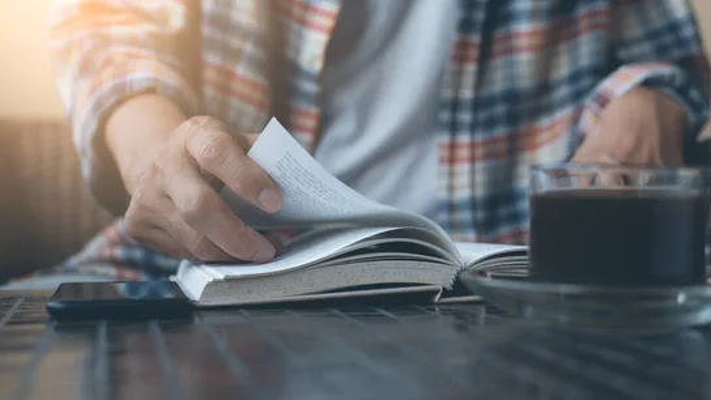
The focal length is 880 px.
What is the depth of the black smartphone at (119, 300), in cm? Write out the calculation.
Edges: (46, 305), (190, 300)
Real size parallel to the image plane ≈ 9.4 cm
Size in pixels = √((190 − 46)² + (305 − 300)²) = 144 px
Distance = focal length × real size / size in pixels = 880 × 9.4 / 144 = 57.4 cm
